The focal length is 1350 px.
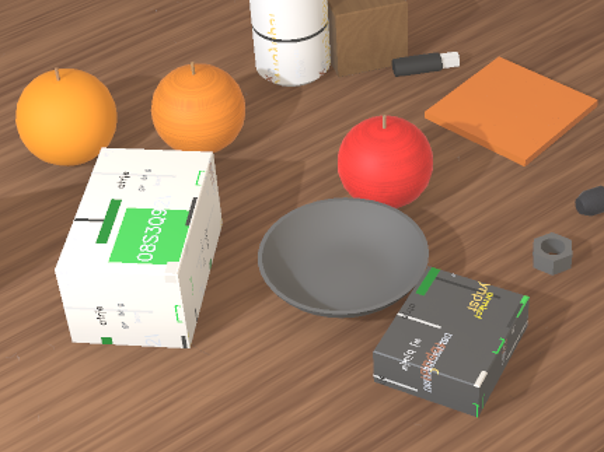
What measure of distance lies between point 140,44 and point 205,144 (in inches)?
7.51

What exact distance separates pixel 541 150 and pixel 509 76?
0.307ft

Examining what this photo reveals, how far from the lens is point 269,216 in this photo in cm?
98.7

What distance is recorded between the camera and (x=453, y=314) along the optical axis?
0.861m

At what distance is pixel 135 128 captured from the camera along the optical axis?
3.531 ft

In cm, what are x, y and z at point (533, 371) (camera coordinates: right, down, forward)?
(14.7, 9.3, 86.0)

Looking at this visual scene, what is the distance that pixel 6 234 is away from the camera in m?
0.989

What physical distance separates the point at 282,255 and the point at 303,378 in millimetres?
106

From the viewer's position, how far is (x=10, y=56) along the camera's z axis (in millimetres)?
1162

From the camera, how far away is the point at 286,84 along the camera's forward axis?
3.602 ft

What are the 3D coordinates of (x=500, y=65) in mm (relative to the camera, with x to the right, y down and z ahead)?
(162, -131, 1101)

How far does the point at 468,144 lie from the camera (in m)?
1.036

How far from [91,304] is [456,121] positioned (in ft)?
1.101

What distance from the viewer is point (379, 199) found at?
37.58 inches
